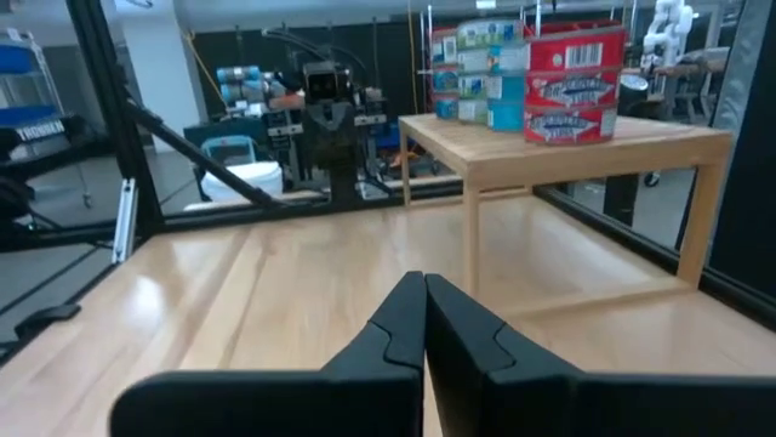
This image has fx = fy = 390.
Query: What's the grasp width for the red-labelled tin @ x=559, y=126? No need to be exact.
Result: Approximately 3 centimeters.
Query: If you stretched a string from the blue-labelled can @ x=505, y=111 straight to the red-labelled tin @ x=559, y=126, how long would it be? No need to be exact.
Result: Approximately 10 centimeters.
